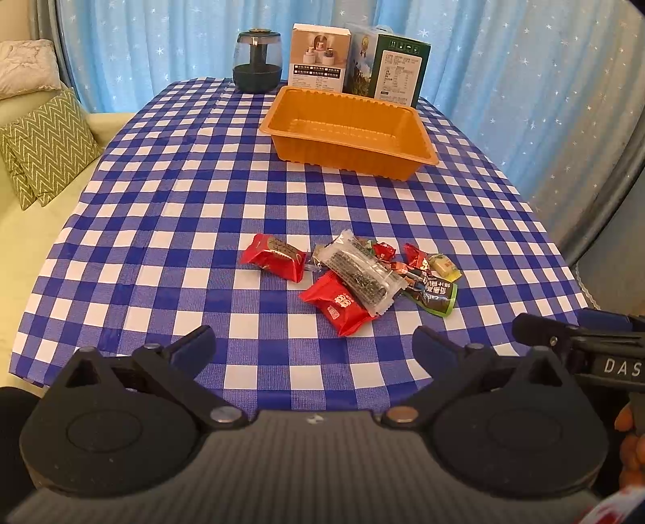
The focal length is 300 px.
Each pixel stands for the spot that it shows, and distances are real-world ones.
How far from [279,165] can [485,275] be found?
0.345m

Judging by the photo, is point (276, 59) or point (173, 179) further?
point (276, 59)

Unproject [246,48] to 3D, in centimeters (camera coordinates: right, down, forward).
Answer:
(-16.6, -51.0, 60.1)

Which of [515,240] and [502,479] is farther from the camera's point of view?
[515,240]

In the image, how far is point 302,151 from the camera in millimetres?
437

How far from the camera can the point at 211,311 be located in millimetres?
283

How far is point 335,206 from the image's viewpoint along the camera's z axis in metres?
0.406

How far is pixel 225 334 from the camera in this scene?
269mm

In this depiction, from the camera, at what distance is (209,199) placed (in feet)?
1.279

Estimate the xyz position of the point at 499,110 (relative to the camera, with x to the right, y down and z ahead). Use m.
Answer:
(0.643, -0.501, 0.807)

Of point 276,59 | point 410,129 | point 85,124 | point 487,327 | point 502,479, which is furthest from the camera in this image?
point 85,124

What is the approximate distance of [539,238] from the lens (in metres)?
0.421

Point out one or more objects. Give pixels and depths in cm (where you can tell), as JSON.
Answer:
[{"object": "empty orange tray", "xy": [350, 136]}, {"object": "dark green-edged pouch", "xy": [433, 296], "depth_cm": 30.5}, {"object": "white box", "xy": [320, 58], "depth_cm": 58.8}, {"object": "red packet", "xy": [274, 258], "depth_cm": 30.3}, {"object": "yellow candy", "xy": [443, 267], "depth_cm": 34.0}, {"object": "green box", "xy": [396, 70], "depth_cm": 54.5}]

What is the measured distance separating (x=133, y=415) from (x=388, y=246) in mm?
310

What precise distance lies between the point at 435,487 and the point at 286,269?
276 millimetres

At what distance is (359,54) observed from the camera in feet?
1.954

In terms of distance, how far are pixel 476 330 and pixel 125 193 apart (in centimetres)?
50.5

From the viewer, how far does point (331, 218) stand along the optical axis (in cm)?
39.0
